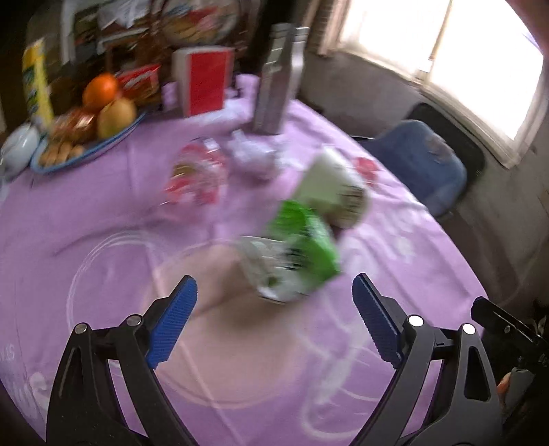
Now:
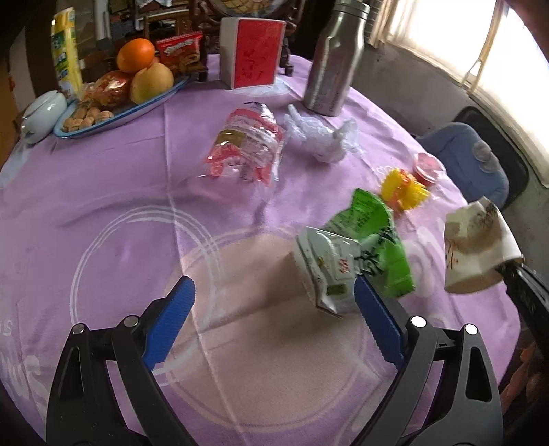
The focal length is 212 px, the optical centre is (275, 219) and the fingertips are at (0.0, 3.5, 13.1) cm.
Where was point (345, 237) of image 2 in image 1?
[274, 239]
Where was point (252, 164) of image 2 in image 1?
[202, 190]
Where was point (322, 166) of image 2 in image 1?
[264, 183]
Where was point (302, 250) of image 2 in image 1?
[247, 254]
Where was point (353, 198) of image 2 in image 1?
[280, 208]
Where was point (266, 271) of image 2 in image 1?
[220, 274]
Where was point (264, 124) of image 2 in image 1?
[209, 155]
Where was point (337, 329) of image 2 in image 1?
[283, 314]
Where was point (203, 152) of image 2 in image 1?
[164, 182]
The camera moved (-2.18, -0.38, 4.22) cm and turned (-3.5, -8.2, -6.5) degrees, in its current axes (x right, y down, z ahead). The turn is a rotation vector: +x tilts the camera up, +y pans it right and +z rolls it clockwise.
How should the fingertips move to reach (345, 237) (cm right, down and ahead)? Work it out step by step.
In image 1: (274, 239)
Lens distortion: small
Corrected for the turn = (274, 239) rotated by (3.5, 8.2, 6.5) degrees = (303, 228)
Disparity in x = 303 - 345 = -42 px
Pixels from centre = 303 - 275 = 28 px
Depth = (focal length × move right - pixels from centre × move ahead) / disparity = (212 × (-2.18) - 28 × 4.22) / (-42) = (-462.16 - 118.16) / (-42) = -580.32 / (-42) = 13.8 cm
Right of the camera ≈ 4.8 cm
Down from the camera ≈ 1.2 cm
Offset = (right, down, depth) - fingertips = (4.8, 1.2, 13.8) - (0.0, 3.5, 13.1) = (4.8, -2.3, 0.7) cm
Between the fingers? no
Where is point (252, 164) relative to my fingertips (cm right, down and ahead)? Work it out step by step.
In image 1: (202, 190)
Lens distortion: too large to triangulate
Estimated depth ≈ 16.9 cm
Right of the camera ≈ -1.9 cm
Down from the camera ≈ -4.6 cm
Offset = (right, down, depth) - fingertips = (-1.9, -4.6, 16.9) - (0.0, 3.5, 13.1) = (-1.9, -8.1, 3.8) cm
Between the fingers? no
